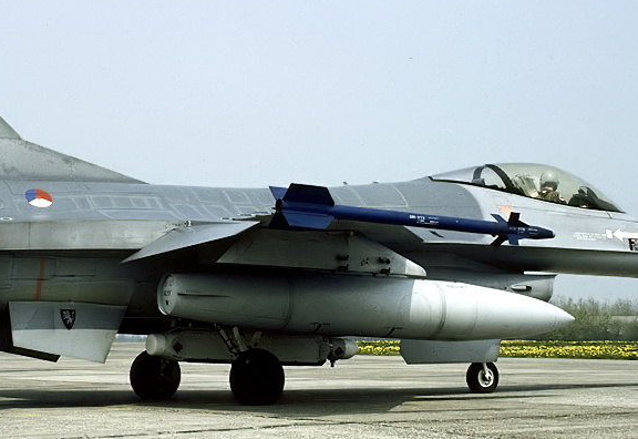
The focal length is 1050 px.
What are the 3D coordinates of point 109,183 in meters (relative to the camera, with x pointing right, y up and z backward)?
(-2.56, 0.44, -12.61)

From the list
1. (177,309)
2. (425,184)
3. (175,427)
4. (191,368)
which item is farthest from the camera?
(191,368)

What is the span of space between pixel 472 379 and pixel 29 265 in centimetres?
672

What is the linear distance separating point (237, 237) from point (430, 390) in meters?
5.33

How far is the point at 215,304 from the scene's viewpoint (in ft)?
38.9

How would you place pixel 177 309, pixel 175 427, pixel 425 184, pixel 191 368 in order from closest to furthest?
pixel 175 427 < pixel 177 309 < pixel 425 184 < pixel 191 368

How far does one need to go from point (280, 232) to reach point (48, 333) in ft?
9.50

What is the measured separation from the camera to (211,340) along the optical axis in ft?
43.3

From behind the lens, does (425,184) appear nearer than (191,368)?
Yes

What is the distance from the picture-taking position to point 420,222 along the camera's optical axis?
38.2 feet

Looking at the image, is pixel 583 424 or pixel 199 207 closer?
pixel 583 424

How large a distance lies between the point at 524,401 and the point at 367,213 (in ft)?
12.6

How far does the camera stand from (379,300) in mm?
12429

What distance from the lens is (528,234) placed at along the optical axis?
1317cm

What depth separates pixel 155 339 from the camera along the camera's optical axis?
12.9m

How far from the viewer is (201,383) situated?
19.3 m

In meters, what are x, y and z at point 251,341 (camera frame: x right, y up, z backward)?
(-0.82, -1.50, -12.82)

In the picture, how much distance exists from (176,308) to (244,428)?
92.7 inches

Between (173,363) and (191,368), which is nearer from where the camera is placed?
(173,363)

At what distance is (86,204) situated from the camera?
1198 centimetres

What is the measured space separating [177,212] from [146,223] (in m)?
0.57

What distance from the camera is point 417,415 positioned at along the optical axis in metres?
11.5

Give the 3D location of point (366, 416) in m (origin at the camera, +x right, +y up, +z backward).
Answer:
(0.50, -2.10, -11.28)
